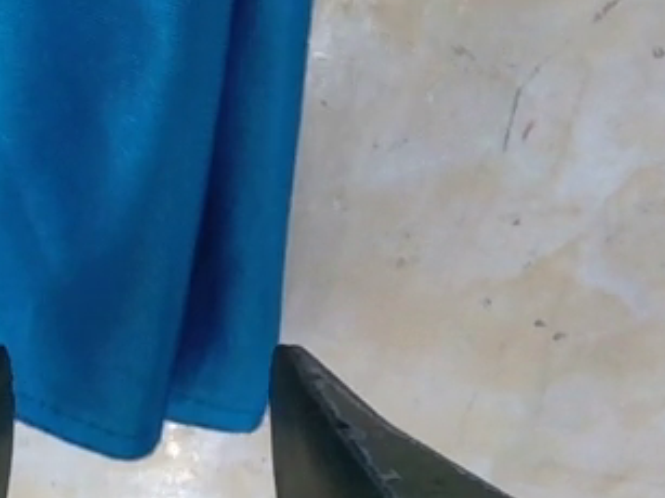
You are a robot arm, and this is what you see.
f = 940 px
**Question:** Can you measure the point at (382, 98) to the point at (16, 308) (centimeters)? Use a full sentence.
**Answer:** Measured in 3D, the distance from the point at (382, 98) to the point at (16, 308) is 7.4 centimeters.

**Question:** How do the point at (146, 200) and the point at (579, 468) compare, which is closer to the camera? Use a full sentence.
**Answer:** Of the point at (146, 200) and the point at (579, 468), the camera is closer to the point at (146, 200).

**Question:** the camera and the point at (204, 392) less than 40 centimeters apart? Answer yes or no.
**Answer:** yes

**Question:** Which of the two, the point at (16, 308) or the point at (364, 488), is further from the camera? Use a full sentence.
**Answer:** Of the point at (16, 308) and the point at (364, 488), the one farther from the camera is the point at (16, 308).

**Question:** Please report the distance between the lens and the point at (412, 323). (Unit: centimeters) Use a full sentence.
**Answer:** Seen from the camera, the point at (412, 323) lies at a depth of 19.0 centimeters.

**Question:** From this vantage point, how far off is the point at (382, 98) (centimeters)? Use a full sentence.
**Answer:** Measured from the camera, the point at (382, 98) is 16.3 centimeters away.

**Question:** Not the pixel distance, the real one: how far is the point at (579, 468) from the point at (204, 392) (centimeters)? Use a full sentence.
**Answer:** As the crow flies, the point at (579, 468) to the point at (204, 392) is 9.6 centimeters.

